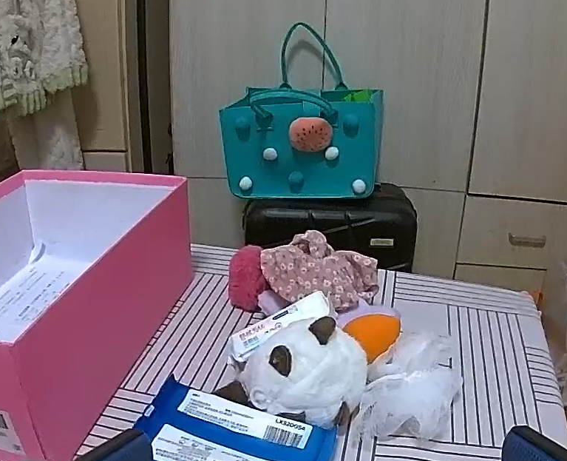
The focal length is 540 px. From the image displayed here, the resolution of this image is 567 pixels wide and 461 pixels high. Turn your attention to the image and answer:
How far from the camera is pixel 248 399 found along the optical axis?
0.366 metres

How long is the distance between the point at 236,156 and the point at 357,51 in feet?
1.177

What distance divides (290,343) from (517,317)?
0.903 feet

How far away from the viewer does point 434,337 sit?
0.386 m

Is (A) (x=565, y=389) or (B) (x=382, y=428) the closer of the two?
(B) (x=382, y=428)

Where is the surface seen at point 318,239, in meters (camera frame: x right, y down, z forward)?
(0.031, 0.008, 0.488)

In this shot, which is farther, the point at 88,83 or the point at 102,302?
the point at 88,83

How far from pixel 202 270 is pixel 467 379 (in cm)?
29.8

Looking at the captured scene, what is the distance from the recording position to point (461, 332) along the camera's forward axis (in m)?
0.483

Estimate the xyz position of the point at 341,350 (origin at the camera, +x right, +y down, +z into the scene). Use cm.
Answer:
(3.8, 7.8, 35.4)

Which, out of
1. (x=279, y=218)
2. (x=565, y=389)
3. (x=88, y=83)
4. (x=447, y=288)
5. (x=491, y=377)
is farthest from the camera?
(x=88, y=83)

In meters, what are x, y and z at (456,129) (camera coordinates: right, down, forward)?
(0.388, -0.237, 1.204)

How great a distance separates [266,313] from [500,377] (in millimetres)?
208

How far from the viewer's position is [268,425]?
341 millimetres

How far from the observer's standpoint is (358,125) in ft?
3.417

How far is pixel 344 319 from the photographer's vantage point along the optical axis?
0.437 metres

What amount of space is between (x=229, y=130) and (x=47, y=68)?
0.507 meters

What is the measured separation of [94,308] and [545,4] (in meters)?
1.139

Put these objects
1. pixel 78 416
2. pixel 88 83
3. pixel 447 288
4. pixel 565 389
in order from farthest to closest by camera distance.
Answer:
pixel 88 83
pixel 565 389
pixel 447 288
pixel 78 416

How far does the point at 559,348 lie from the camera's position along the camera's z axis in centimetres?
120.1

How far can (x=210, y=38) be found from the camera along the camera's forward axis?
46.69 inches

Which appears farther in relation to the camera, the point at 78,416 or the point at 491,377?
the point at 491,377

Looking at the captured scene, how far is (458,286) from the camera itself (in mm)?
564
